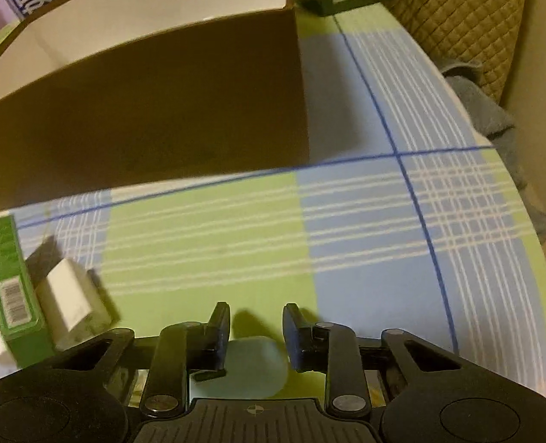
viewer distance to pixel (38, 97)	5.6 in.
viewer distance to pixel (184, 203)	8.8 in.
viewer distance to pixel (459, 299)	6.4 in.
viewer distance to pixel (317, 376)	6.0 in.
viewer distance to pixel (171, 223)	8.5 in.
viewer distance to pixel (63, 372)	2.2 in.
